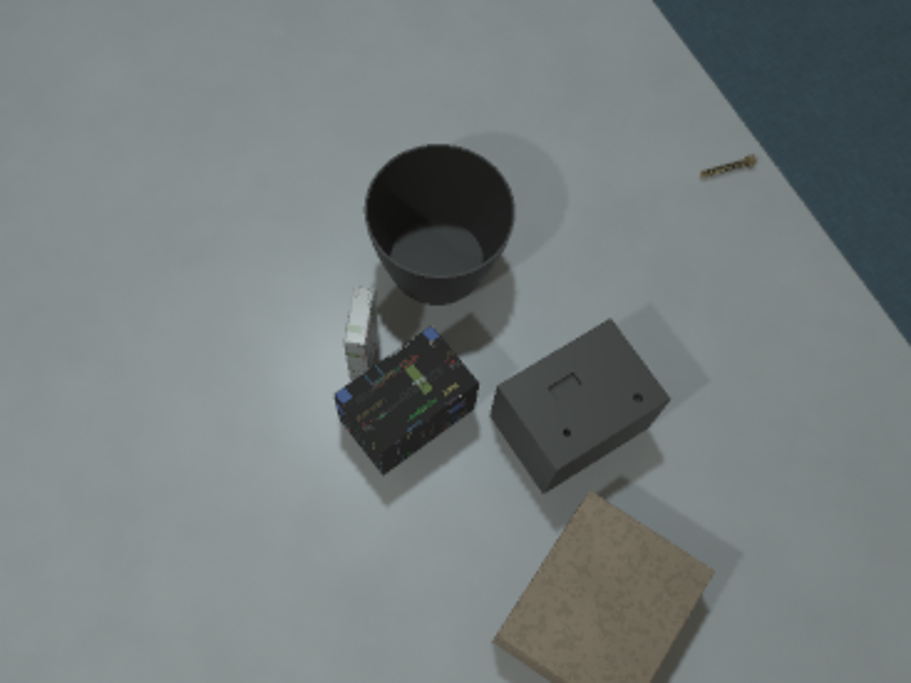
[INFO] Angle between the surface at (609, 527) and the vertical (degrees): 90 degrees
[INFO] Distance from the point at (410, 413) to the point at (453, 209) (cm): 16 cm
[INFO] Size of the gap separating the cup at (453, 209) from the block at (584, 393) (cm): 6 cm
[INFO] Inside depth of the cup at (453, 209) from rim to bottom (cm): 6 cm
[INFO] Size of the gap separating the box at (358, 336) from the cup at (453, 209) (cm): 2 cm
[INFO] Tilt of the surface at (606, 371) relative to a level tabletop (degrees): 0 degrees
